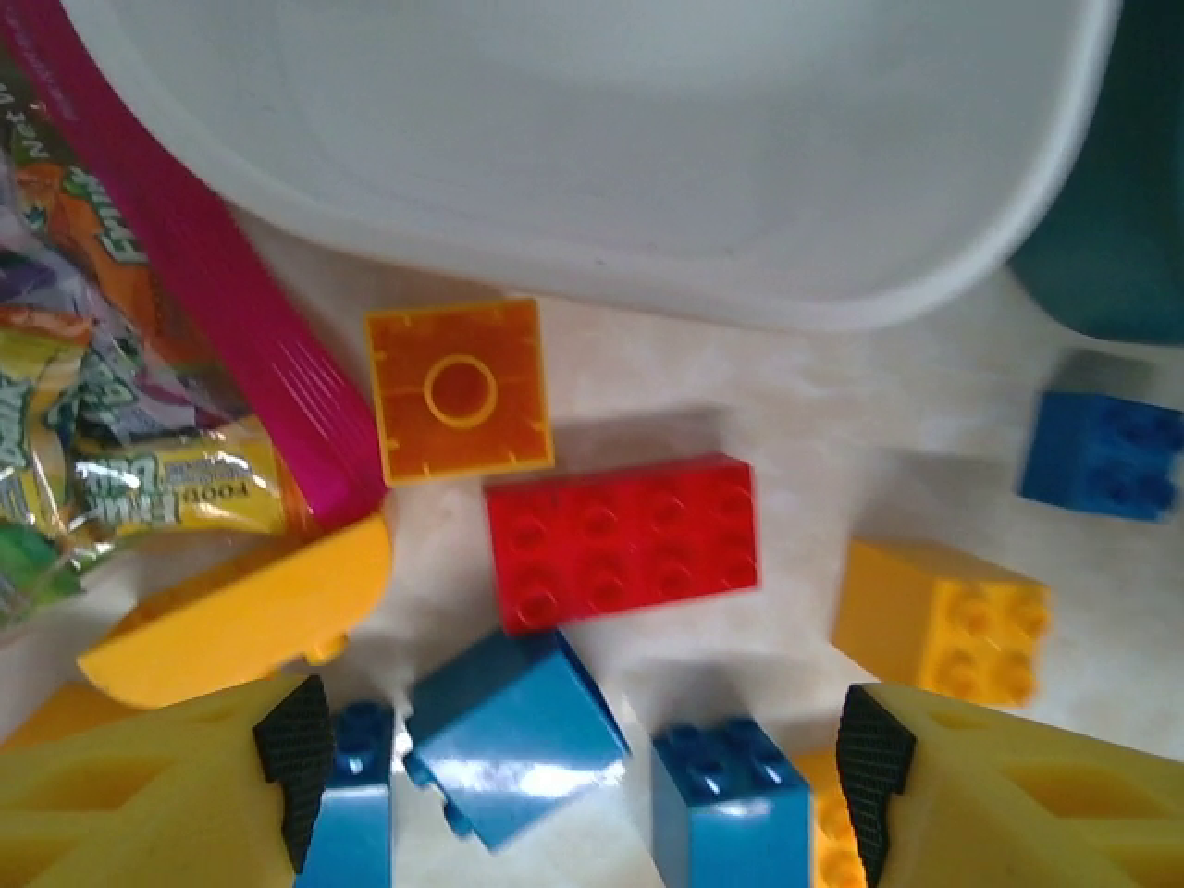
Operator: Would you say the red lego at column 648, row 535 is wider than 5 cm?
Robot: no
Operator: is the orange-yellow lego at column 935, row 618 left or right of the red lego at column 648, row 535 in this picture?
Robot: right
